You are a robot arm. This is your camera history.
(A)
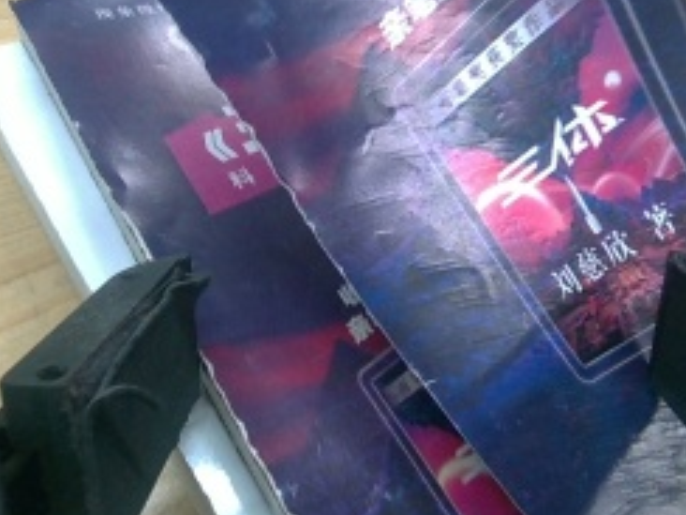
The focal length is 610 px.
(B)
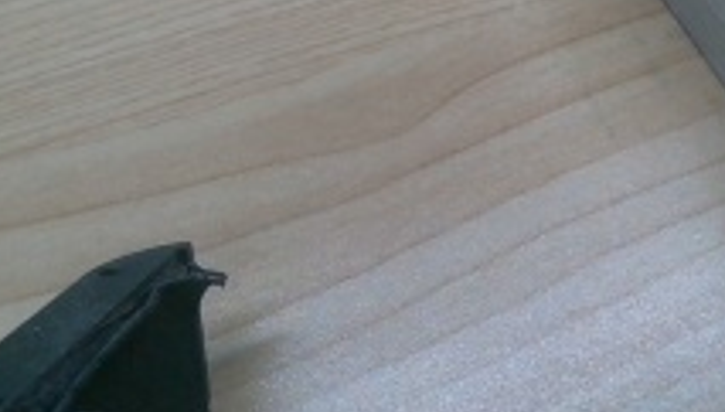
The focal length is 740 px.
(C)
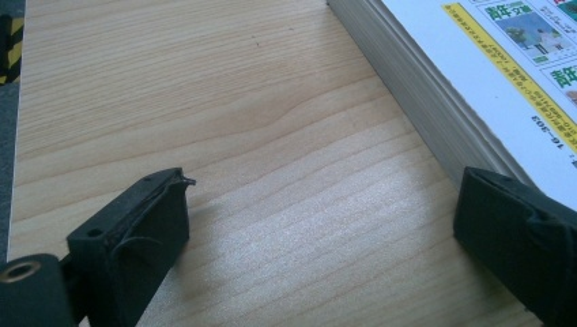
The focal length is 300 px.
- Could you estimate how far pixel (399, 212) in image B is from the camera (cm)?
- 11 centimeters
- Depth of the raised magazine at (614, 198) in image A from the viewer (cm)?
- 10 centimeters
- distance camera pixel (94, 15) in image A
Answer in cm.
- 15 centimeters
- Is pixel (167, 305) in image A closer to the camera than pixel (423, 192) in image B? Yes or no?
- yes
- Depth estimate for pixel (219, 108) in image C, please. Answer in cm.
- 12 centimeters
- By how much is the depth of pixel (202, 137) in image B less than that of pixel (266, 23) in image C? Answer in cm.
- 2 centimeters
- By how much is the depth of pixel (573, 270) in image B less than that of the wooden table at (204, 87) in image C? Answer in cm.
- 2 centimeters
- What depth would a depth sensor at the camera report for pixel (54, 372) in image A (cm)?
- 7 centimeters
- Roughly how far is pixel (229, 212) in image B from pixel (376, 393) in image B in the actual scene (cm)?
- 4 centimeters
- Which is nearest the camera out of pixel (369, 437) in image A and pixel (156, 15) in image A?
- pixel (369, 437) in image A
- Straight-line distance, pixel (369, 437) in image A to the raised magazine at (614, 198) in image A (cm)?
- 6 centimeters
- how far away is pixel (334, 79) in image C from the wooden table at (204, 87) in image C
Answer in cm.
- 6 centimeters
